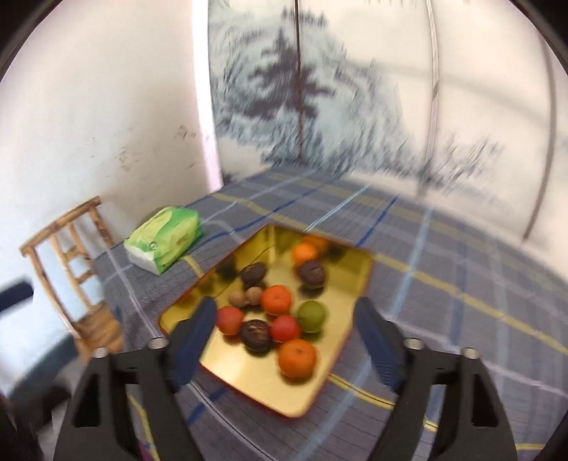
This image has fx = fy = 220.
The segment joining the red tomato at (x=285, y=328) and the green tissue pack at (x=163, y=239) has a length of 247 mm.
The green tissue pack at (x=163, y=239) lies at roughly 324 mm from the camera.
Comparing pixel (x=439, y=275) with the green fruit at (x=311, y=316), the nearer to the camera is the green fruit at (x=311, y=316).
The red tomato at (x=285, y=328) has a depth from the camera of 214 mm.
Pixel (x=165, y=364) and pixel (x=145, y=193) differ in depth, and the closer of them is pixel (x=165, y=364).
